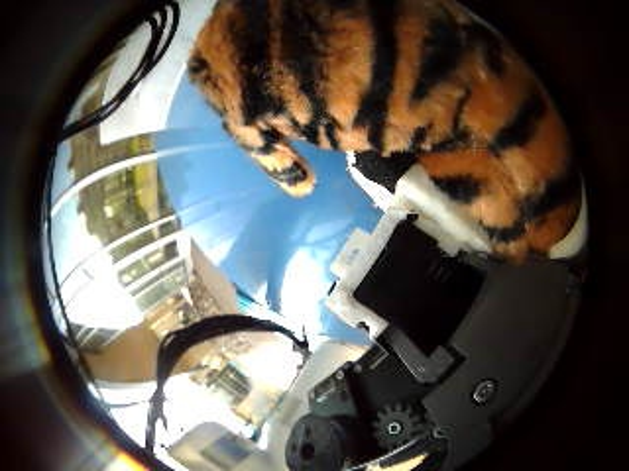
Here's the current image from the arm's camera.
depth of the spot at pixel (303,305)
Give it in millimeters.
roughly 155 mm

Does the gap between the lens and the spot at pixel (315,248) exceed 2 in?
yes

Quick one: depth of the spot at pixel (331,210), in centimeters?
roughly 9.6 cm

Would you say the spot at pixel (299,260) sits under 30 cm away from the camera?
yes

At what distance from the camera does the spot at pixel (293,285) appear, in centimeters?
roughly 14.8 cm

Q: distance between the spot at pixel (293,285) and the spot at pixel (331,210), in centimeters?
roughly 9.2 cm

